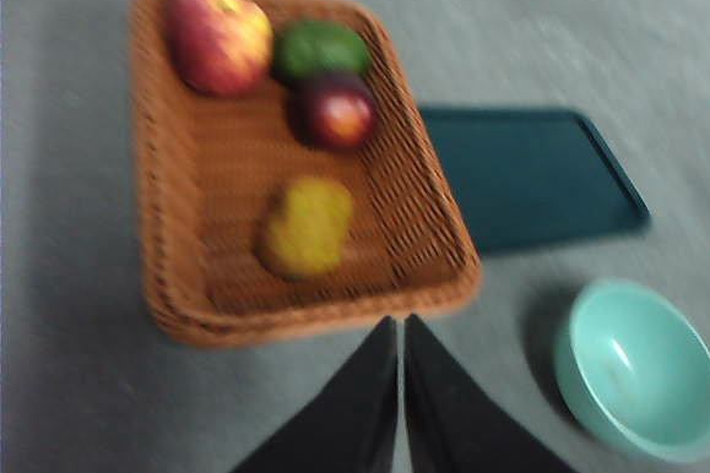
If the camera had to face away from the apple, which way would it rotate, right or left?

right

To grab the wicker basket seen at (184, 272), should the gripper move toward the left or right side of the image?

left

In a list sorted by increasing x-coordinate, would an object exactly at the image centre come before or after the apple?

after

